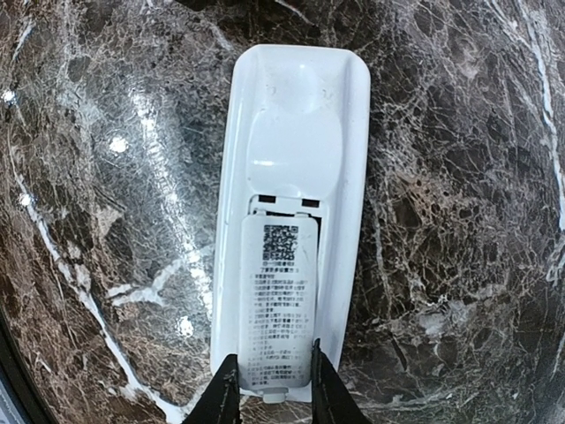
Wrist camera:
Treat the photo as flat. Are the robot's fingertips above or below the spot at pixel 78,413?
above
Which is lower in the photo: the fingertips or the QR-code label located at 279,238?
the fingertips
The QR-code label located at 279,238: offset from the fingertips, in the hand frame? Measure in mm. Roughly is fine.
right 1, up 41, forward 17
